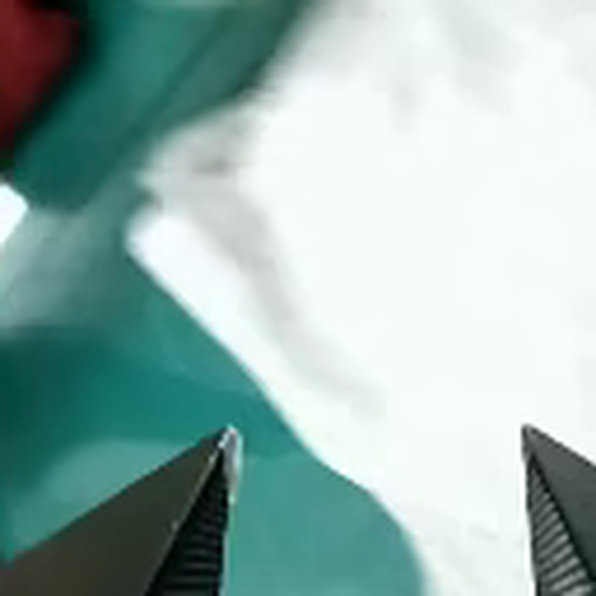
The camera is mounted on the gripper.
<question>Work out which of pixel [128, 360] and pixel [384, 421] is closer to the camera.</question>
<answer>pixel [384, 421]</answer>
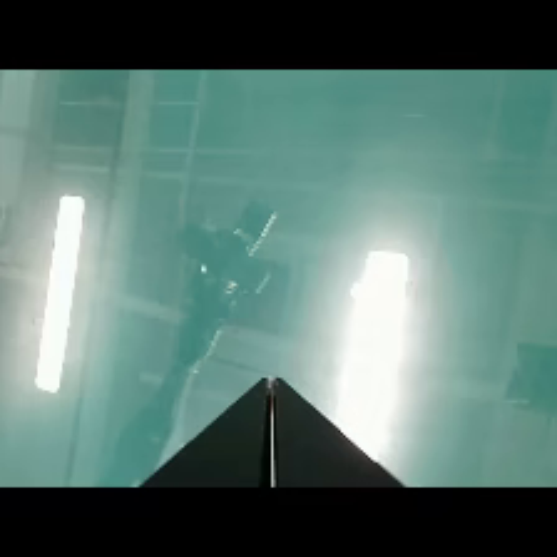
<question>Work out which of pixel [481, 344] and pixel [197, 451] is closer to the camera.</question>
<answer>pixel [197, 451]</answer>
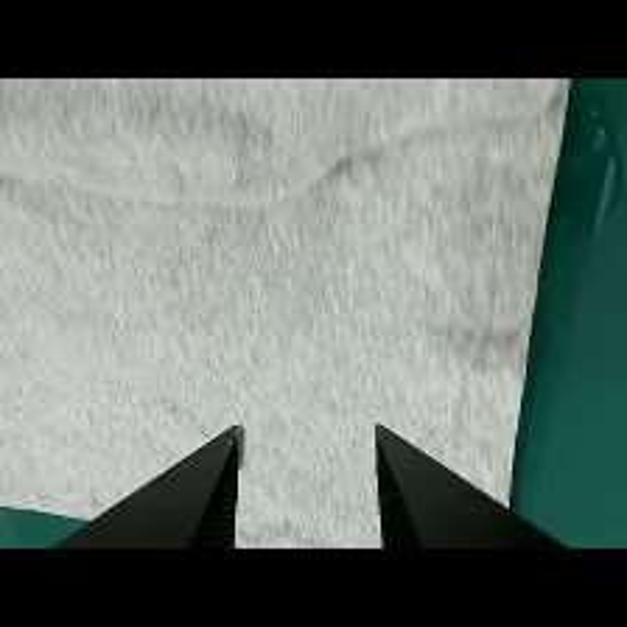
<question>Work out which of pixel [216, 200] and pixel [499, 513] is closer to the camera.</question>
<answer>pixel [499, 513]</answer>
